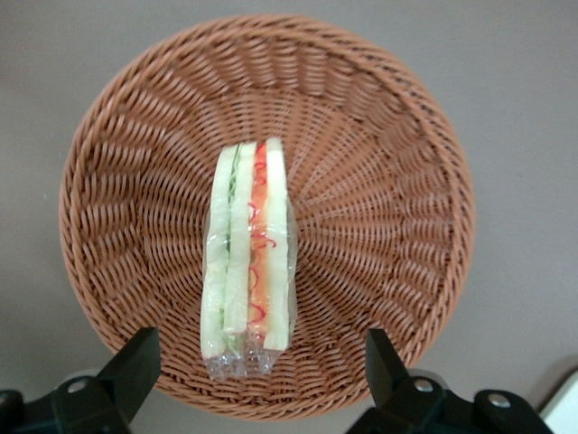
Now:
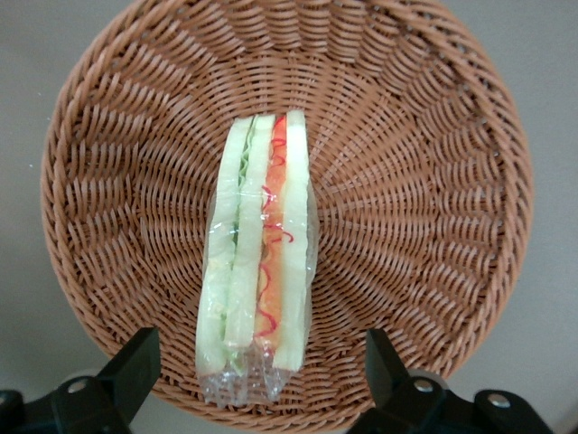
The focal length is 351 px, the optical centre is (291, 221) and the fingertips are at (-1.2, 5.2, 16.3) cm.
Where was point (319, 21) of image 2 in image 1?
[288, 64]
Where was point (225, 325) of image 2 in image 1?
[223, 317]
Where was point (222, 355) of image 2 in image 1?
[222, 341]
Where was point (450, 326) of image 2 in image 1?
[417, 314]
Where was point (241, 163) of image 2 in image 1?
[230, 184]
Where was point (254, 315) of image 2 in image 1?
[247, 306]
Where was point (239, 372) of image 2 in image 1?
[237, 353]
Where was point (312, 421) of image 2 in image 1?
[305, 407]
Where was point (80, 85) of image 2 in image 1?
[92, 127]
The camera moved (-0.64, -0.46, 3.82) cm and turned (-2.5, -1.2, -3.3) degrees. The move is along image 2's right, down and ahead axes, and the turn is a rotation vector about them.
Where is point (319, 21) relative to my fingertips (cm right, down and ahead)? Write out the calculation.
Match in image 1: (288, 64)
Lens distortion: small
Corrected for the turn = (288, 64) rotated by (2.5, 1.2, 3.3) degrees = (305, 46)
Parallax in y = 46 - 21 = 25 px
Pixels from centre = 46 - 221 = -175 px
Depth = (focal length * move down - pixels from centre * move ahead) / parallax = (351 * (-0.46) - (-175) * 3.82) / 25 = (-161.46 - (-668.5)) / 25 = 507.04 / 25 = 20.3 cm
Right of the camera = (x - centre x) * depth / focal length = (319 - 291) * 20.3 / 351 = 1.6 cm
Down from the camera = (y - centre y) * depth / focal length = (21 - 221) * 20.3 / 351 = -11.6 cm
Offset = (right, down, depth) - fingertips = (1.6, -11.6, 20.3) - (-1.2, 5.2, 16.3) = (2.8, -16.8, 4.0) cm
If I closed now, would that point be between the fingertips? no
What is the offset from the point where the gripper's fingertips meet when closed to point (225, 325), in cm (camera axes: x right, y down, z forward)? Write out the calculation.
Match in image 1: (223, 317)
Lens distortion: small
Corrected for the turn = (223, 317) rotated by (2.5, 1.2, 3.3) degrees = (226, 297)
Parallax in y = 297 - 325 = -28 px
Pixels from centre = 297 - 221 = 76 px
Depth = (focal length * move down - pixels from centre * move ahead) / parallax = (351 * (-0.46) - 76 * 3.82) / (-28) = (-161.46 - 290.32) / (-28) = -451.78 / (-28) = 16.1 cm
Right of the camera = (x - centre x) * depth / focal length = (225 - 291) * 16.1 / 351 = -3.0 cm
Down from the camera = (y - centre y) * depth / focal length = (325 - 221) * 16.1 / 351 = 4.8 cm
Offset = (right, down, depth) - fingertips = (-3.0, 4.8, 16.1) - (-1.2, 5.2, 16.3) = (-1.8, -0.4, -0.2) cm
If I closed now, would that point be between the fingertips? yes
